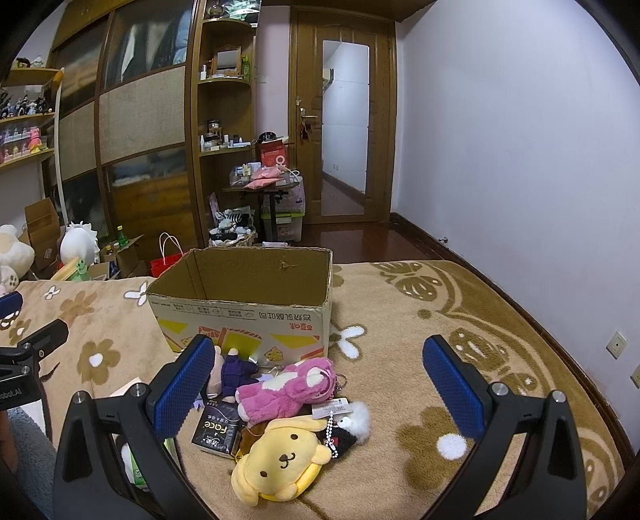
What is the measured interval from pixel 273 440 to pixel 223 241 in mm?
1268

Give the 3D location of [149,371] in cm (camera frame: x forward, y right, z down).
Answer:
(28.0, -25.3, 15.8)

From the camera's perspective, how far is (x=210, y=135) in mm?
1239

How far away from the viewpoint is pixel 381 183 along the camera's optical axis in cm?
208.1

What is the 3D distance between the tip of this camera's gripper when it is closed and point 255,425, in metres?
0.156

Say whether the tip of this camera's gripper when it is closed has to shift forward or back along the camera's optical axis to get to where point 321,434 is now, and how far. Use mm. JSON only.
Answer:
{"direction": "forward", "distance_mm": 67}

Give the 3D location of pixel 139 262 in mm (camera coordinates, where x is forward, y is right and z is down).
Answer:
(1148, -1038, -17)

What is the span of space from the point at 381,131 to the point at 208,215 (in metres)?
1.545

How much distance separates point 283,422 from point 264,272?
25.0cm

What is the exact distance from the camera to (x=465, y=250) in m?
1.354

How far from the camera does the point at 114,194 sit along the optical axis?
1.168 metres

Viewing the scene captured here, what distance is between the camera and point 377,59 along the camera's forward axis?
1.509 meters

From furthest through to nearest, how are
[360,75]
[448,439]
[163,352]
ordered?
[360,75] → [163,352] → [448,439]

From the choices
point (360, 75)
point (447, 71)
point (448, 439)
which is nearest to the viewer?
point (448, 439)

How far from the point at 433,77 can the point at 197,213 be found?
1875 millimetres

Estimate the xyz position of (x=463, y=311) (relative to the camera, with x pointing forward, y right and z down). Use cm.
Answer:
(40.2, 27.1, 8.5)

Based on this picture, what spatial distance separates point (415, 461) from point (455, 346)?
0.629ft

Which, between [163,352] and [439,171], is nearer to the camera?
[163,352]

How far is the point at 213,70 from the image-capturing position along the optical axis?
3.470ft

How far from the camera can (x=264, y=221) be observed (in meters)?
1.659

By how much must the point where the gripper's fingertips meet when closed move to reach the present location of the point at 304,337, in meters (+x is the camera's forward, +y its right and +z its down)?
(0.141, -0.018, 0.044)

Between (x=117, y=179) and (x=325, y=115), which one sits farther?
(x=325, y=115)

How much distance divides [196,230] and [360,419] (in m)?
1.455

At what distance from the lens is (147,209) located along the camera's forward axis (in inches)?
50.86

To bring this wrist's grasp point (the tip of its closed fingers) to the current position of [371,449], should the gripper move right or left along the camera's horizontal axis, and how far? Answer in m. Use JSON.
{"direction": "right", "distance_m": 0.054}

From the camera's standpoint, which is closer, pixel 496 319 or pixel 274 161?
pixel 496 319

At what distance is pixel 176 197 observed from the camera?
130.5cm
